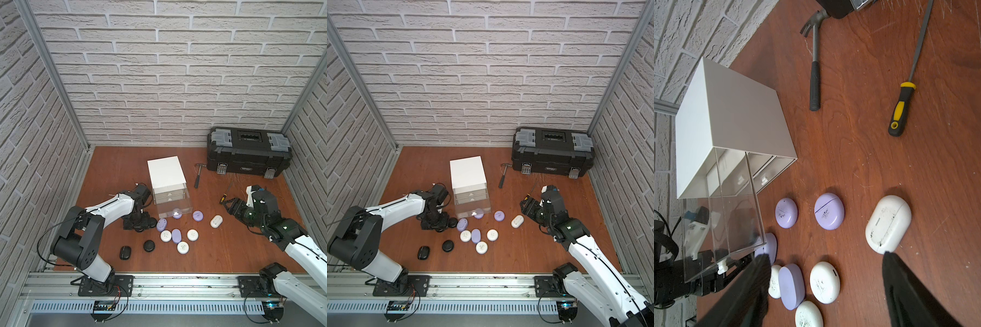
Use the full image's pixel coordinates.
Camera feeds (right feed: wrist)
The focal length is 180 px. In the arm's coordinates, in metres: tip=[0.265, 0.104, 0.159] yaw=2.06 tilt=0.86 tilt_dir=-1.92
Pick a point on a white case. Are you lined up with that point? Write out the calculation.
White case: at (887, 223)
Spot straight below the gripper: (903, 224)
Offset right in the picture ≈ -0.016 m
Offset up in the picture ≈ 0.000 m
Picture right, in the arm's axes = (cos(yaw), sin(yaw)) = (cos(2.06), sin(2.06)) = (-0.470, 0.883)
Picture up, in the arm's axes = (-sin(yaw), cos(yaw)) = (-0.883, -0.470)
Move = offset right × picture right + offset up × picture up = -0.016 × (-0.470, 0.883) + 0.000 × (-0.883, -0.470) = (0.008, -0.014) m
Target = tip + move = (0.265, 0.104) + (0.008, -0.014) = (0.273, 0.090) m
Length of the move = √(0.008² + (-0.014)²) = 0.016 m
Lined up (within 0.02 m)? 0.016 < 0.02, so yes
